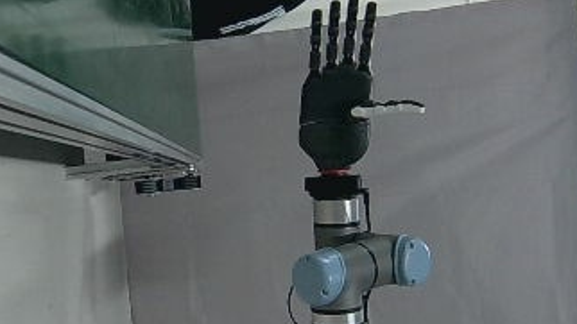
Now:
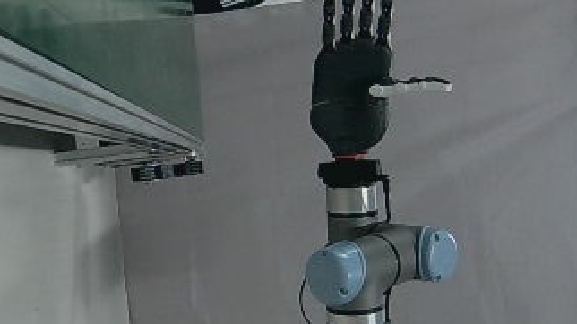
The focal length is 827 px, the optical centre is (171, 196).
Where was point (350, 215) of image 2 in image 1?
[334, 225]
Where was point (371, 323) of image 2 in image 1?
[351, 321]
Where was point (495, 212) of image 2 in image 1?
[472, 225]
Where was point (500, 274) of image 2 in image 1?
[477, 283]
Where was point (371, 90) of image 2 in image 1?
[353, 111]
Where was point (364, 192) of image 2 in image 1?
[347, 204]
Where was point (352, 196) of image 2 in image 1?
[336, 207]
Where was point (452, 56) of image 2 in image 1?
[432, 80]
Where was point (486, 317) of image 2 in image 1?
[464, 323]
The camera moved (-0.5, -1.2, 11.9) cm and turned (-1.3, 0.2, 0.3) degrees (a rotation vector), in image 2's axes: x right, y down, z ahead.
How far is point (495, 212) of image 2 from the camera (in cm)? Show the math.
In image 1: (472, 225)
Lens distortion: small
Without the rotation = (472, 225) rotated by (1.3, -0.2, -0.3) degrees = (469, 205)
Shift in x = 469 - 495 = -26 px
Pixels from centre = 469 - 171 = 298 px
Depth = (focal length * move right - pixels from centre * move ahead) / shift = (827 * (-0.5) - 298 * 11.9) / (-26) = (-413.5 - 3546.2) / (-26) = -3959.7 / (-26) = 152.3 cm
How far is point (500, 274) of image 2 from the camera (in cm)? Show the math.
In image 1: (477, 283)
Lens distortion: small
Without the rotation = (477, 283) rotated by (1.3, -0.2, -0.3) degrees = (473, 262)
Shift in x = 473 - 500 = -27 px
Pixels from centre = 473 - 171 = 302 px
Depth = (focal length * move right - pixels from centre * move ahead) / shift = (827 * (-0.5) - 302 * 11.9) / (-27) = (-413.5 - 3593.8) / (-27) = -4007.3 / (-27) = 148.4 cm
